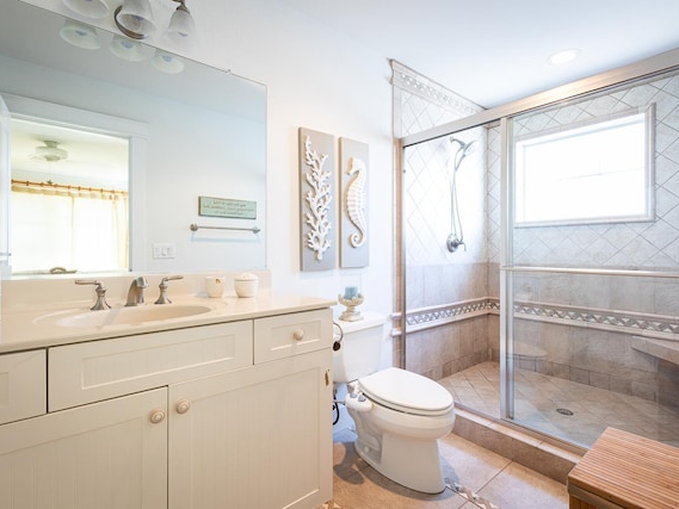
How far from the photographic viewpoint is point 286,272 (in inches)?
68.2

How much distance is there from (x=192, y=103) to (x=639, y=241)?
8.43 ft

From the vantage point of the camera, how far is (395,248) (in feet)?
7.46

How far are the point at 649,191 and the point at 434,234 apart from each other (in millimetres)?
1261

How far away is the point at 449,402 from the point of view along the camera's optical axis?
1.40m

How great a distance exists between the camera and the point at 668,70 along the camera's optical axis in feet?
4.56

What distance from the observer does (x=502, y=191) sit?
6.31ft

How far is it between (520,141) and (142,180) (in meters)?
2.02

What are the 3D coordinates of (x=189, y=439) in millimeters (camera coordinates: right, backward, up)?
(-411, -917, -507)

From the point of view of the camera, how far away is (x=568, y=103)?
1678 mm

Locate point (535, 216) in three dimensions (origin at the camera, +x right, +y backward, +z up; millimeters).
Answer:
(1272, -2167, 248)

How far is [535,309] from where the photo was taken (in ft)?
6.79

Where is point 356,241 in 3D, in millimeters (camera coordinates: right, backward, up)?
(102, -2008, 79)

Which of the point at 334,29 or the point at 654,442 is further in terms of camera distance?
the point at 334,29

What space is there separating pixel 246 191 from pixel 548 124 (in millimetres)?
1832

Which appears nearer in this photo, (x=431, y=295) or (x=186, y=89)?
(x=186, y=89)

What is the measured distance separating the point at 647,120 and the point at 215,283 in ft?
8.19

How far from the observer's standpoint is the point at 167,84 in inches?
55.9

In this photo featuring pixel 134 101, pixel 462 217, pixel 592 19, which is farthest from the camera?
pixel 462 217

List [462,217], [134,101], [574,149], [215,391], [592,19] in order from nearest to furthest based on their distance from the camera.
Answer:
1. [215,391]
2. [134,101]
3. [592,19]
4. [574,149]
5. [462,217]

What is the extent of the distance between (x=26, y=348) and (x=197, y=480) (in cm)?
56

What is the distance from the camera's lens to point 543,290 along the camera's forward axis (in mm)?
2065

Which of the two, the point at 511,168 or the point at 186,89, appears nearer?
the point at 186,89
